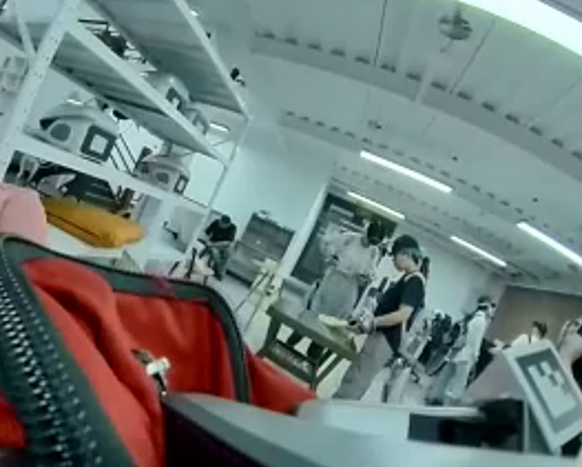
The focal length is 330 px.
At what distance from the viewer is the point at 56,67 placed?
4.216 feet

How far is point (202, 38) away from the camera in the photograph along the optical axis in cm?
150.8

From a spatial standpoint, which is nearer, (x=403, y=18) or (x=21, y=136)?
(x=21, y=136)

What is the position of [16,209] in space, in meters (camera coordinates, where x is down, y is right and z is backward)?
(-0.075, -0.813, -0.773)

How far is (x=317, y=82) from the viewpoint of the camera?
3.74 metres

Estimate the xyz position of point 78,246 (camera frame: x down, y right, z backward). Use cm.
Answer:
(6.4, -89.2, -122.8)

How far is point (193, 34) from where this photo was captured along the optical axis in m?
1.48

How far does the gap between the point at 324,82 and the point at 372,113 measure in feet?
2.35

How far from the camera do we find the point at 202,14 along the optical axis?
2965 mm

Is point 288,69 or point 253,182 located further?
point 253,182

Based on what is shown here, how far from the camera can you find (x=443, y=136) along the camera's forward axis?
3840 millimetres

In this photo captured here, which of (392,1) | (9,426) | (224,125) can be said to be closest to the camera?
(9,426)

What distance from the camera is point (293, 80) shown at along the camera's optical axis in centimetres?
387.9

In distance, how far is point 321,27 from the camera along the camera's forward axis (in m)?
2.75

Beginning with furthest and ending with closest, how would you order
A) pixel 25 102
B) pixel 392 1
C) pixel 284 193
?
pixel 284 193 → pixel 392 1 → pixel 25 102

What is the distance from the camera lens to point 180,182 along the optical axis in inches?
94.07

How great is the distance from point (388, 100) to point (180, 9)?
2771mm

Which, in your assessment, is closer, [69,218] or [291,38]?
[69,218]

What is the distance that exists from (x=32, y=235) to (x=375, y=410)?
39.95 inches

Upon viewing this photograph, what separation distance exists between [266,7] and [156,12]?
164.8 centimetres

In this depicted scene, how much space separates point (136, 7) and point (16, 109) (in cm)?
100.3

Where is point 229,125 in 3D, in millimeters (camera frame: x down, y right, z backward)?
(-1586, -827, -4751)

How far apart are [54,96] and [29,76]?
13.272 ft
